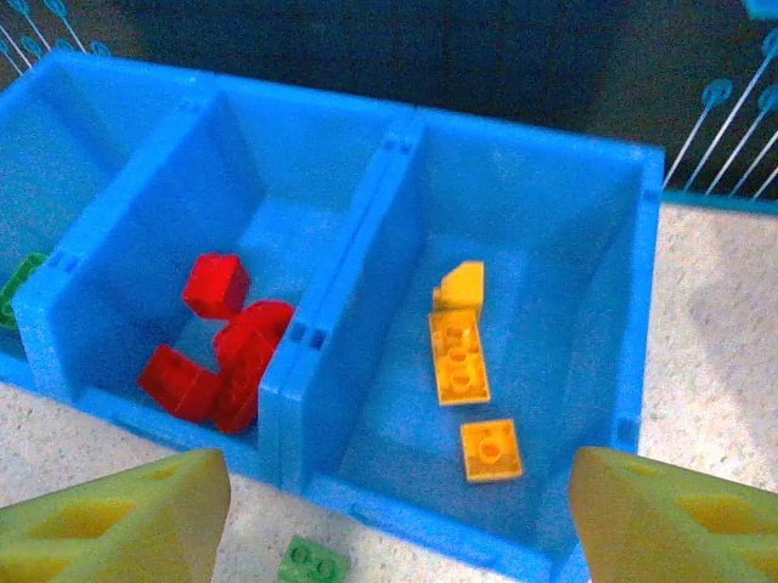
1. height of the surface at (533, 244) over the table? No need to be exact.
18 millimeters
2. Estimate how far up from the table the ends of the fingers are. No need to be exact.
219 millimeters
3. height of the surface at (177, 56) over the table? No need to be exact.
84 millimeters
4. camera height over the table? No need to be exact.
317 millimeters
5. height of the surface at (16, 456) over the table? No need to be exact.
0 millimeters
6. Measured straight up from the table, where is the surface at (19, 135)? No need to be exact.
90 millimeters
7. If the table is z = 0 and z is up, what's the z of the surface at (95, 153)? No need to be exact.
38 millimeters
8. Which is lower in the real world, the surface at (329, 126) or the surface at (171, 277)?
the surface at (171, 277)
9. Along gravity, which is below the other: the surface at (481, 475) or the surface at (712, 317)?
the surface at (712, 317)
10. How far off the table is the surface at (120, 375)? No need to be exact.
39 millimeters
